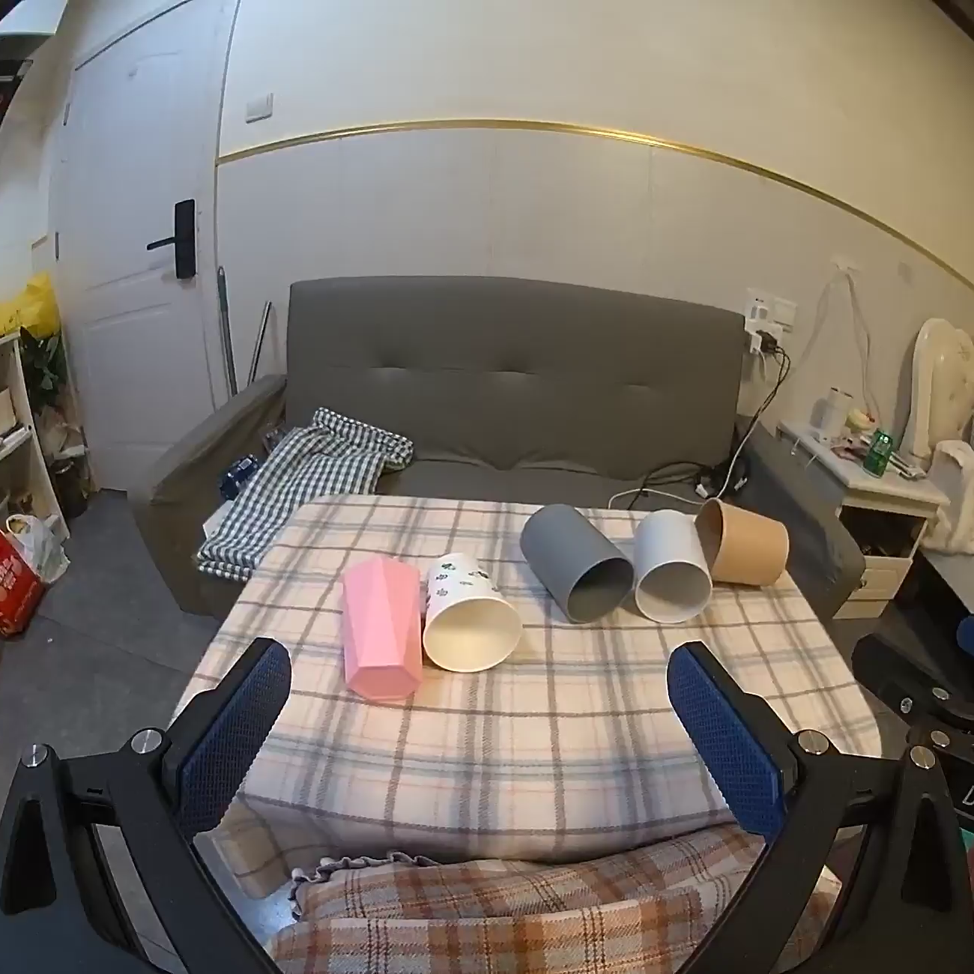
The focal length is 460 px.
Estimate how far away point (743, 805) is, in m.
0.064
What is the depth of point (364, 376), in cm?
107.4
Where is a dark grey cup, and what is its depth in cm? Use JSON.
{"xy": [575, 563], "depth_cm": 36.9}
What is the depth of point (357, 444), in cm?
105.0
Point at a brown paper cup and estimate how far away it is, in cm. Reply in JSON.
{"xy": [746, 551], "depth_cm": 39.8}
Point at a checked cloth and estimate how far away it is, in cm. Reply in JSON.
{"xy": [300, 480], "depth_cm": 88.9}
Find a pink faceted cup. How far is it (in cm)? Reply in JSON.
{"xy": [380, 628], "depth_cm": 30.5}
